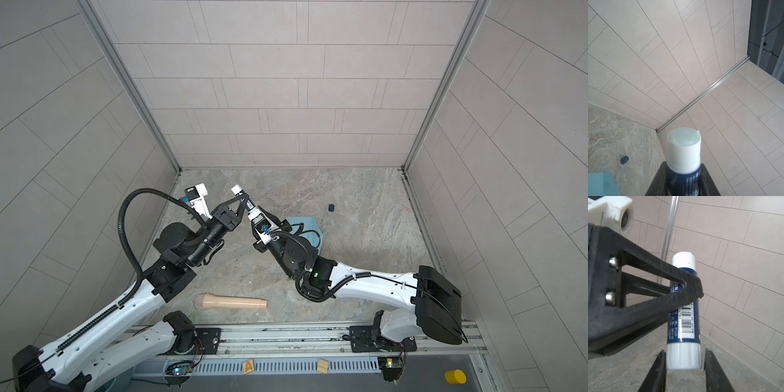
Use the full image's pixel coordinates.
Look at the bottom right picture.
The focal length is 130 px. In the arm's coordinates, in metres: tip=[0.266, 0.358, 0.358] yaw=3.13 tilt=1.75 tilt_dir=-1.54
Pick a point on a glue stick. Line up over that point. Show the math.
Glue stick: at (684, 319)
Where the gripper would land: (684, 359)
Error right in the image ≈ -0.005 m
Error up in the image ≈ 0.006 m
Image right, in the arm's axes = (cos(yaw), sin(yaw)) = (cos(3.13), sin(3.13)) = (-1.000, 0.012)
Image up, in the arm's axes = (-sin(yaw), cos(yaw)) = (-0.012, -1.000)
Move = error right × image right + error up × image up = -0.005 × (-1.000, 0.012) + 0.006 × (-0.012, -1.000) = (0.005, -0.006) m
Target = tip + move = (0.266, 0.358) + (0.005, -0.006) = (0.271, 0.352) m
Distance to move = √(0.005² + (-0.006)²) = 0.008 m
Lined up before the move (within 0.02 m)? 0.008 < 0.02, so yes
